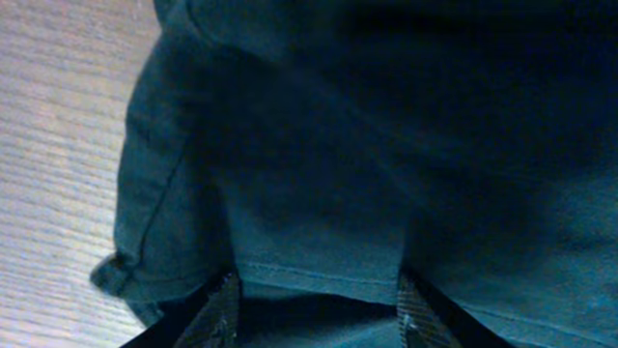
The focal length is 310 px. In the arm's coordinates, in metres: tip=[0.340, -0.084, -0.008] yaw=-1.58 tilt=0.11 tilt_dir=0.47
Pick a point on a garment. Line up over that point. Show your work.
Garment: at (352, 148)
Going straight down, the gripper lands at: (309, 268)
Gap right in the image ≈ 0.013 m
Gap up in the image ≈ 0.040 m
Image right, in the arm's axes = (cos(yaw), sin(yaw)) = (cos(-1.58), sin(-1.58)) = (-0.009, -1.000)
Image up, in the arm's axes = (-sin(yaw), cos(yaw)) = (1.000, -0.009)
Move = gap right × image right + gap up × image up = 0.013 × (-0.009, -1.000) + 0.040 × (1.000, -0.009) = (0.040, -0.013) m
New position = tip + move = (0.340, -0.084) + (0.040, -0.013) = (0.380, -0.097) m
Distance to move = √(0.040² + (-0.013)²) = 0.042 m
Lined up to begin with (within 0.02 m)? 0.042 ≥ 0.02, so no
